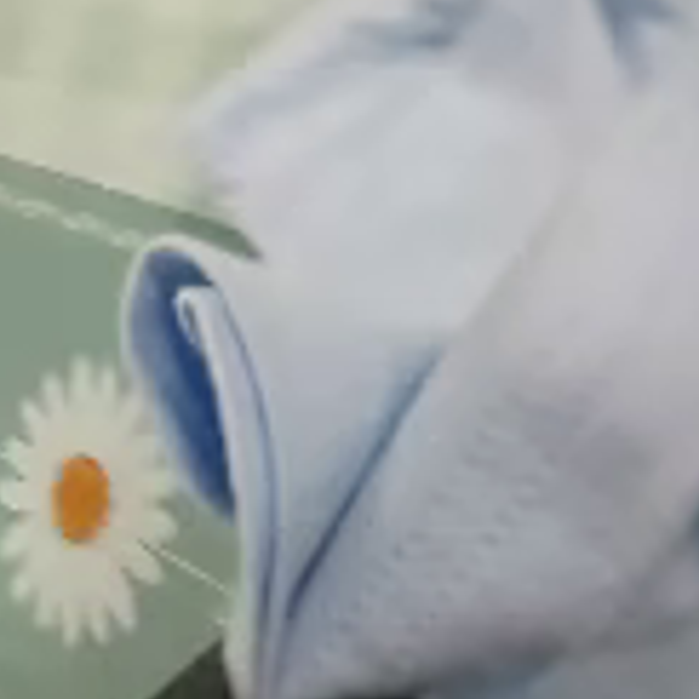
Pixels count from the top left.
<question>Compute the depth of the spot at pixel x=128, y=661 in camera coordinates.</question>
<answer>Estimated at 53.8 centimetres.</answer>
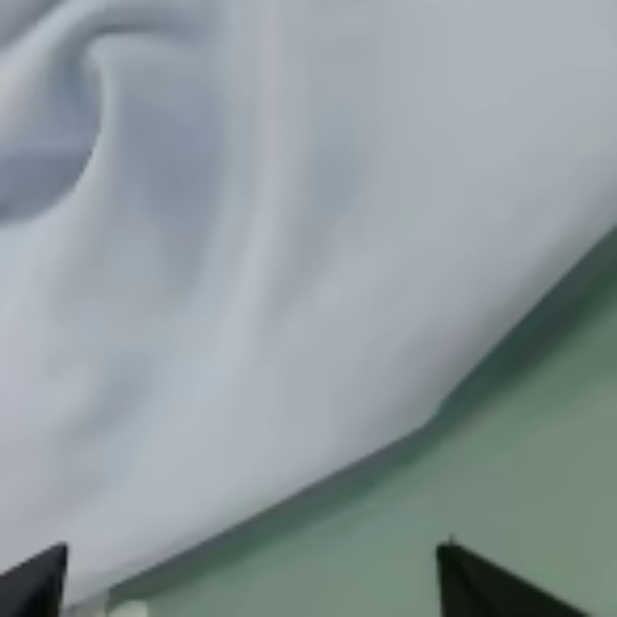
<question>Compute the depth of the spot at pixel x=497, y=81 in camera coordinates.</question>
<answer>Estimated at 21.3 centimetres.</answer>
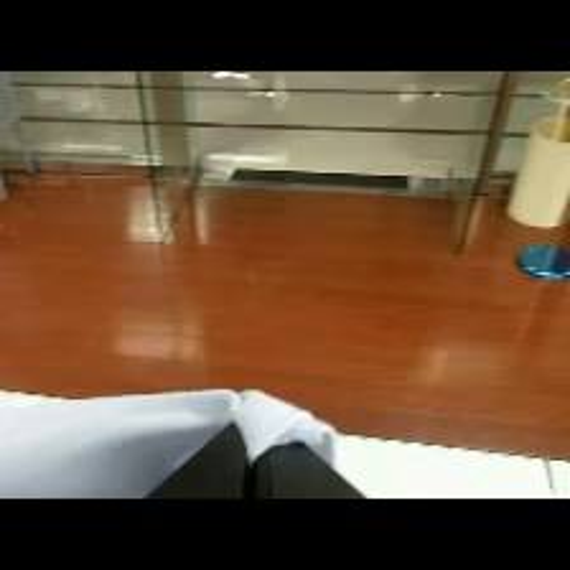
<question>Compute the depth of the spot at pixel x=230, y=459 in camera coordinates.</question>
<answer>Estimated at 15.6 centimetres.</answer>
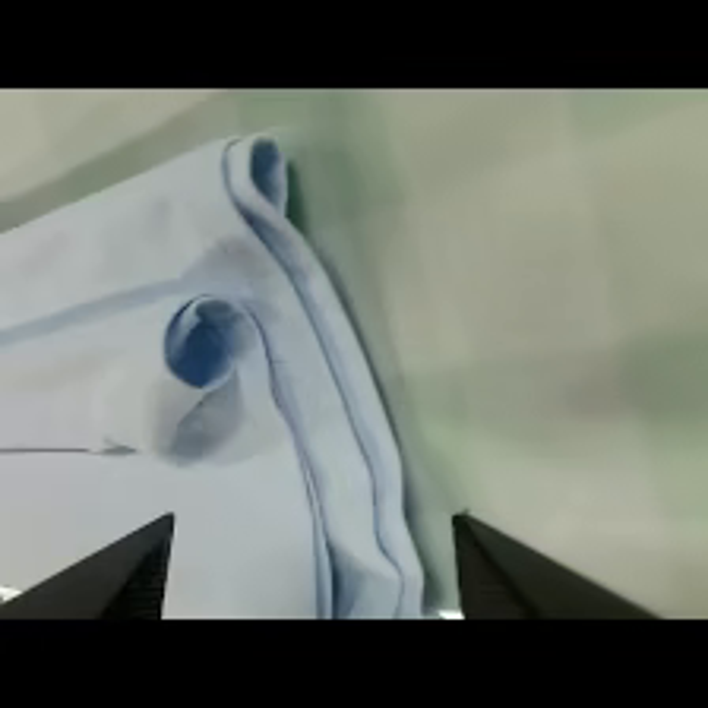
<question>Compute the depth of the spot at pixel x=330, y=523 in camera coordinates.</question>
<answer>Estimated at 24.1 centimetres.</answer>
